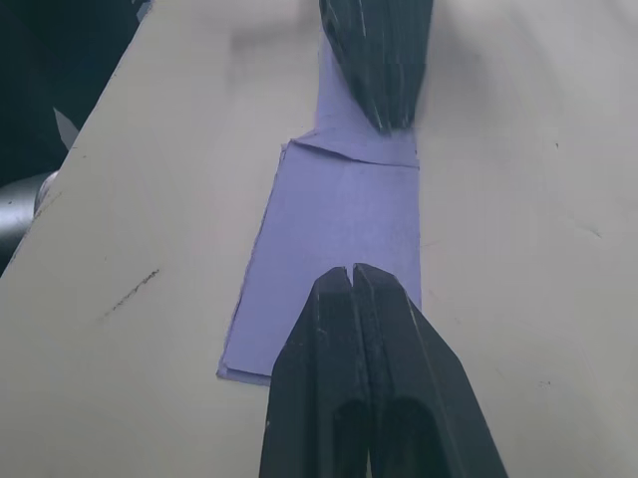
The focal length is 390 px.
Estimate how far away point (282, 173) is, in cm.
12.3
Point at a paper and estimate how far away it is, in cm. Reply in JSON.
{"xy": [342, 208], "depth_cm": 11.6}
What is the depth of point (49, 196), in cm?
12.2
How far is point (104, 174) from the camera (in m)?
0.126
